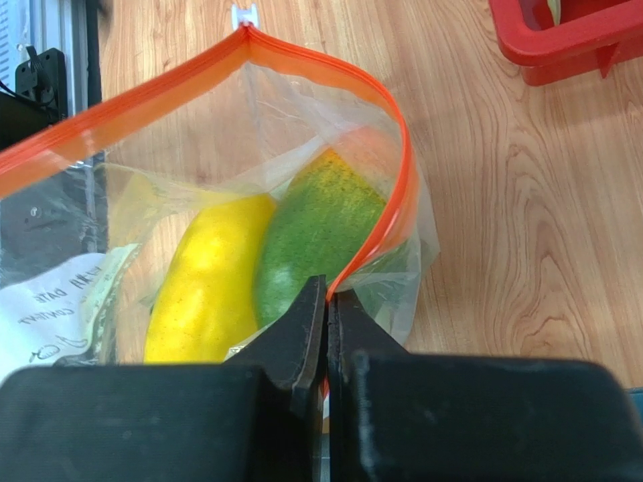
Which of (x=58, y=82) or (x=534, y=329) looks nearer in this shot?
(x=534, y=329)

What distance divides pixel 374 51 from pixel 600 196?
0.639ft

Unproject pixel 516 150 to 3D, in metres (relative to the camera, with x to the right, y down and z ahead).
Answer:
(0.132, -0.061, 0.290)

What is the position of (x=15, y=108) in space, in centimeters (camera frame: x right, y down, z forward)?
(-30.0, -13.0, 42.0)

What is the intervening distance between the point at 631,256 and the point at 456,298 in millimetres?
106

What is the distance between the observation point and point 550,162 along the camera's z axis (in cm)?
28.1

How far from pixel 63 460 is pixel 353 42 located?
1.197 feet

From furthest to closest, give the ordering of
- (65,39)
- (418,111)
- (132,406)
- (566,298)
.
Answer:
(65,39), (418,111), (566,298), (132,406)

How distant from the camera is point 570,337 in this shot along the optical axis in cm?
26.5

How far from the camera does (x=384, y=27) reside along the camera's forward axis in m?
0.338

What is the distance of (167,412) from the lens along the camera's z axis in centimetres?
3.2

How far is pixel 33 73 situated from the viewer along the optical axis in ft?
1.568

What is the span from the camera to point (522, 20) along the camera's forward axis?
222mm

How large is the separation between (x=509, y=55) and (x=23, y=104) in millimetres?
453

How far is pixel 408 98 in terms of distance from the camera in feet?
1.062

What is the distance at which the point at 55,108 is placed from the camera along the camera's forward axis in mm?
462

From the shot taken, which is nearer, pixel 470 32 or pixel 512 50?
pixel 512 50

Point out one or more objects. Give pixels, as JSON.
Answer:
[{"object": "white label", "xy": [23, 331]}]
